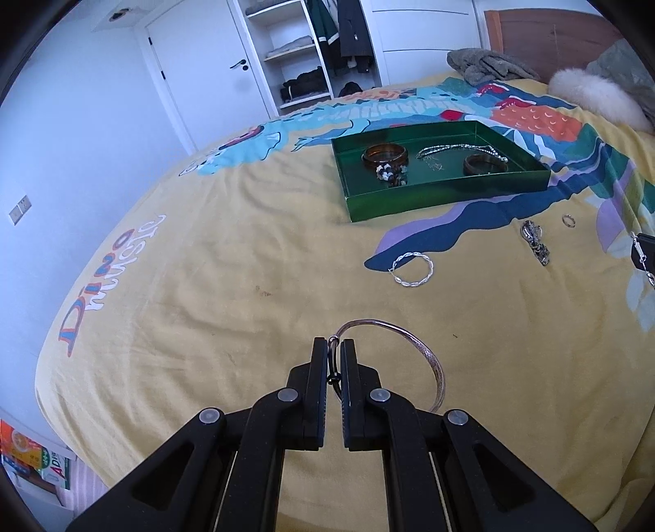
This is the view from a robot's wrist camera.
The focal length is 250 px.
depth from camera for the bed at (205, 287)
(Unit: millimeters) around 271 mm
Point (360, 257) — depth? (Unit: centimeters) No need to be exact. around 25 cm
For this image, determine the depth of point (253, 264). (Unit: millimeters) around 277 mm
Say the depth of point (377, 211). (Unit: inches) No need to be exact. around 11 in
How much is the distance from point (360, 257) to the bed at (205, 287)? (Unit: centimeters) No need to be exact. around 18 cm
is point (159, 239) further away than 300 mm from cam yes
